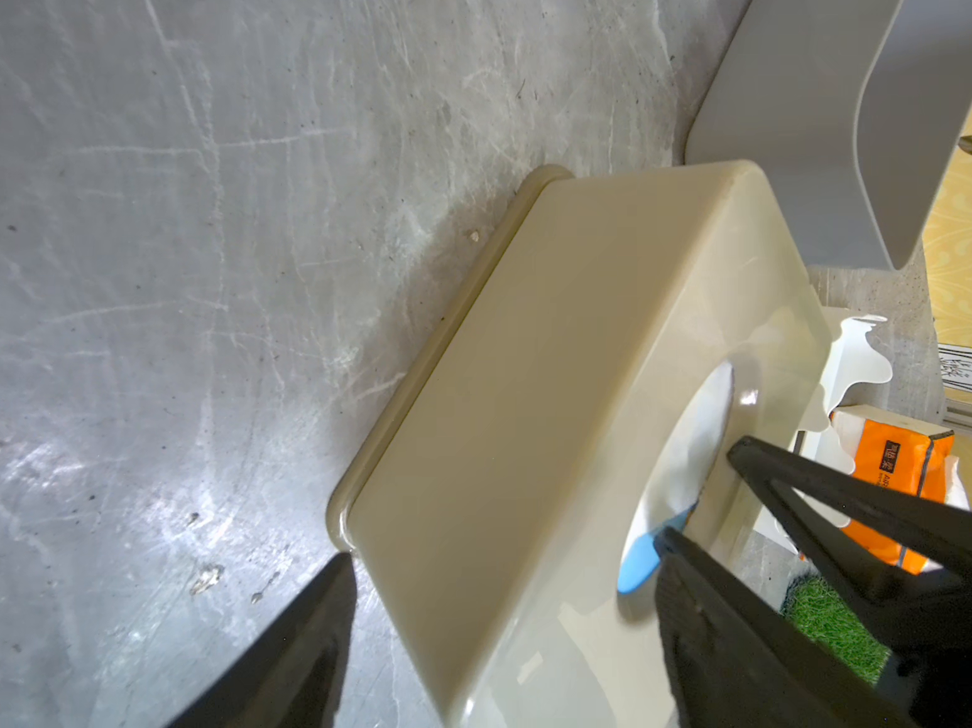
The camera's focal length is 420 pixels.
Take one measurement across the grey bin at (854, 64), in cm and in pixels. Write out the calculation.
Real span ≈ 14.8 cm
Opposite edges: (728, 50), (955, 139)
Span in pixels = √((955 − 728)² + (139 − 50)²) = 244 px
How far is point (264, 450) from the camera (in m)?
0.158
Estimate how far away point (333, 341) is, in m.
0.165
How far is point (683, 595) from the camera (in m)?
0.081
